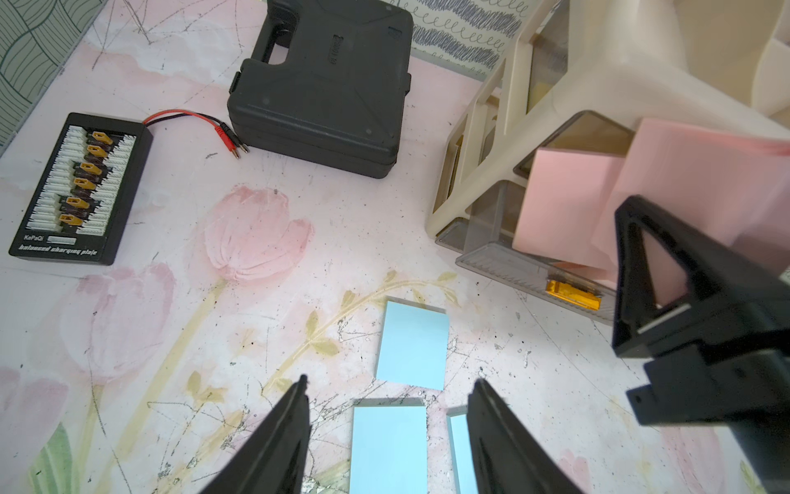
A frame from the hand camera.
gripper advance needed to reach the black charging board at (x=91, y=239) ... 6.5 in
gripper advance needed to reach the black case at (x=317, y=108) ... 10.5 in
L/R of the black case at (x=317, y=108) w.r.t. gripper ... Left
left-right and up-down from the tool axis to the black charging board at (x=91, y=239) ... 10.8 in left / 1.1 in down
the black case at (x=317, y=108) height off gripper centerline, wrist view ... 2.8 in up
